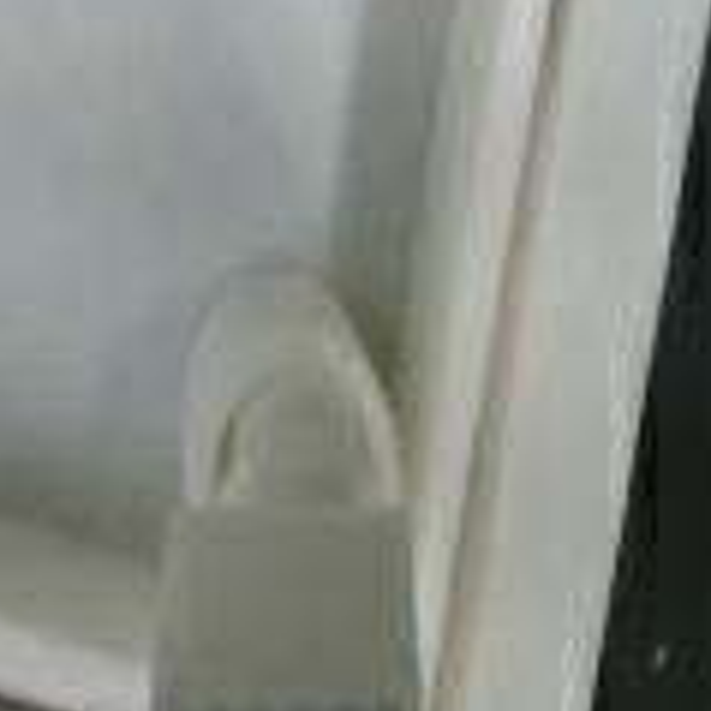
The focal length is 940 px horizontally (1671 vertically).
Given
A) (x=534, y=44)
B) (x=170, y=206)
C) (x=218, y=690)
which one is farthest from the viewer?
(x=170, y=206)

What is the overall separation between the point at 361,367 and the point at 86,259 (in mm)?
49

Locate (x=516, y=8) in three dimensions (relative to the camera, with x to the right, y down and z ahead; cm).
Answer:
(2.2, -2.7, 13.3)

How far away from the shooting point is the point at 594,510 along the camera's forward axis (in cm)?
14.6

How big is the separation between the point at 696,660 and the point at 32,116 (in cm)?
13.4

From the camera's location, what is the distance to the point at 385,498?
0.136 metres

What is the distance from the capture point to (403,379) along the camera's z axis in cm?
16.2

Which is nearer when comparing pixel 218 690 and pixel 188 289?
pixel 218 690

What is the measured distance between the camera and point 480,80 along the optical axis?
5.50 inches

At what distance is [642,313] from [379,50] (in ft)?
0.157

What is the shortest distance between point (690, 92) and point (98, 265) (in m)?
0.092

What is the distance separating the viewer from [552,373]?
142 millimetres

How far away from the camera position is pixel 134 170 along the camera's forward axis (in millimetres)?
153

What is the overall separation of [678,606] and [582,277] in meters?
0.061

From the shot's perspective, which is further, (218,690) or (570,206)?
(570,206)

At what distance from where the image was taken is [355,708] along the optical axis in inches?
4.06

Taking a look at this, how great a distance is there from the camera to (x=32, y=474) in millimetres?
156

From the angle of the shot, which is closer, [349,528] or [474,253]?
[349,528]

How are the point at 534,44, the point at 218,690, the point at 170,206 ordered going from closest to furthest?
the point at 218,690 < the point at 534,44 < the point at 170,206

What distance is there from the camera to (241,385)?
0.447 ft

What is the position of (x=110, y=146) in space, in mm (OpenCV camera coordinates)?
(-40, -19, 152)

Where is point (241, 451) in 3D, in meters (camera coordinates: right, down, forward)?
(-0.016, 0.008, 0.134)

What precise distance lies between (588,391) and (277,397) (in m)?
0.046
